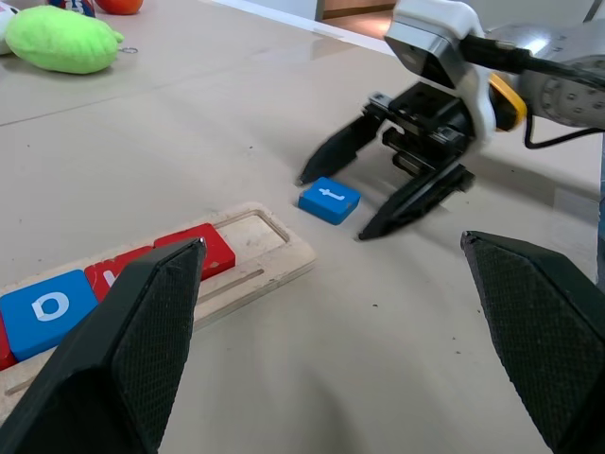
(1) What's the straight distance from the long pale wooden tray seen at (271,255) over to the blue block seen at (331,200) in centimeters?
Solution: Best guess: 5.8 cm.
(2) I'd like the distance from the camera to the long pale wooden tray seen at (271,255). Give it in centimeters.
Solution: Its depth is about 19.8 cm.
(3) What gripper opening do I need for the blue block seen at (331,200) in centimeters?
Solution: Close to 3.1 cm.
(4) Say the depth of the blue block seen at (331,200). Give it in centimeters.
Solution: 23.2 cm.
